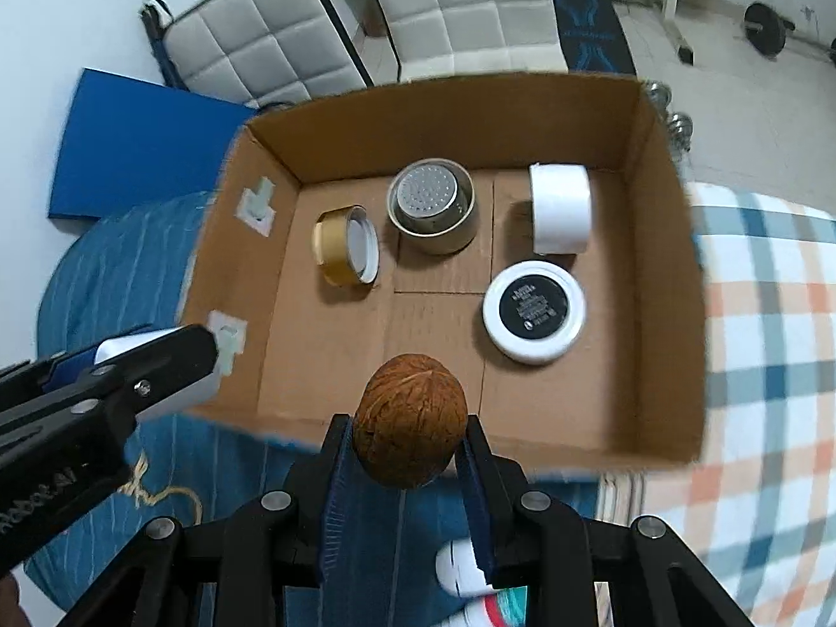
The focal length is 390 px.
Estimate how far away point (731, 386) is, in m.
0.223
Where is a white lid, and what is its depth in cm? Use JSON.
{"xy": [458, 564], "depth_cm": 24.2}
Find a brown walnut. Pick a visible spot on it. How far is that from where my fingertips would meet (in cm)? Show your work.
Where the fingertips would meet: at (407, 433), depth ≈ 12.9 cm
Brown walnut: at (410, 419), depth ≈ 11.0 cm
Forward = object depth - fingertip depth = 11.0 - 12.9 = -1.9 cm
Right of the fingertips ≈ 0.1 cm
Down from the fingertips ≈ -0.9 cm
Distance = sqrt(forward^2 + right^2 + down^2) = sqrt((-1.9)^2 + 0.1^2 + (-0.9)^2) = 2.1 cm
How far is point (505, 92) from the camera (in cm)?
23.6
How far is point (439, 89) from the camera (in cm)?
24.4
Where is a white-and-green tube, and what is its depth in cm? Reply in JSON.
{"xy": [486, 613], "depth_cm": 21.9}
